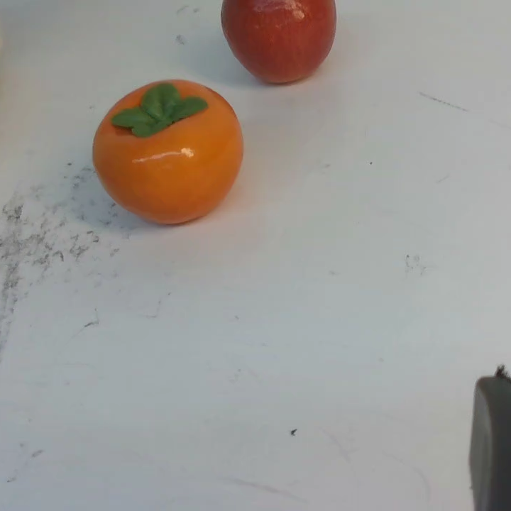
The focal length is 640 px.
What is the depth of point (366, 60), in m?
0.478
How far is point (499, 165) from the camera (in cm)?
36.3
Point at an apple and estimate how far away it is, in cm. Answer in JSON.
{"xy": [278, 30], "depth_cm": 42.5}
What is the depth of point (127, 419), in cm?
27.5
